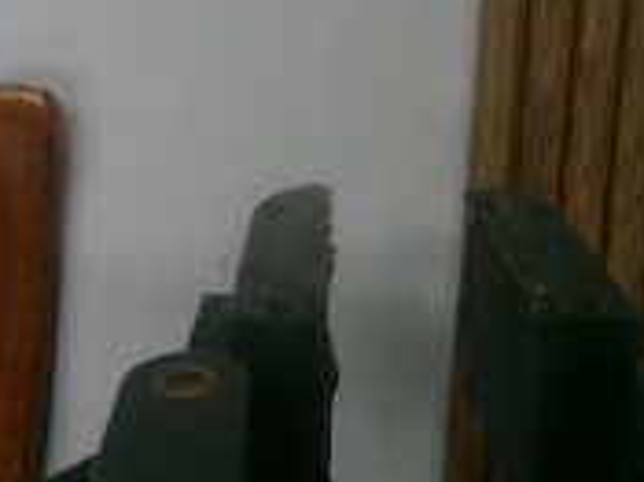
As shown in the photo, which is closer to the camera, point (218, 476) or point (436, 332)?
point (218, 476)

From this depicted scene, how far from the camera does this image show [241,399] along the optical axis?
68 millimetres

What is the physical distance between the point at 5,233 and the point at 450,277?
71 millimetres

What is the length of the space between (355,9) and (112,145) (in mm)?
46

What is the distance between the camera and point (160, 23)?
0.428ft

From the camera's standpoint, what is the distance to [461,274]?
0.127 m

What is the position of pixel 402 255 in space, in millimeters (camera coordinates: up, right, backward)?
(-2, 13, -129)

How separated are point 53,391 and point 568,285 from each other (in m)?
0.092

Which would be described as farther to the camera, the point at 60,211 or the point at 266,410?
the point at 60,211

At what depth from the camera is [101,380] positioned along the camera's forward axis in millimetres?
134

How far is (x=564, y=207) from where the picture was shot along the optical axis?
123mm

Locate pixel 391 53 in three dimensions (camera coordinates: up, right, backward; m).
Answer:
(0.030, 0.011, -0.128)

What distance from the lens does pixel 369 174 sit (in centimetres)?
12.9

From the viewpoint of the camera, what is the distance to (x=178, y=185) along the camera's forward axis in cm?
13.1

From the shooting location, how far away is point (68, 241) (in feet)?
0.436

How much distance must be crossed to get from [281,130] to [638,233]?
5.8 cm

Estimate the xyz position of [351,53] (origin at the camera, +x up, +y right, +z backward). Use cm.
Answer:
(3.1, 0.5, -12.8)

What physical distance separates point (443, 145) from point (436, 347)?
32 millimetres

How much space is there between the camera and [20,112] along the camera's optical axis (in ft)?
0.411

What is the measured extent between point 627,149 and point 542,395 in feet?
0.198

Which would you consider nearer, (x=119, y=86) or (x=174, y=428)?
(x=174, y=428)
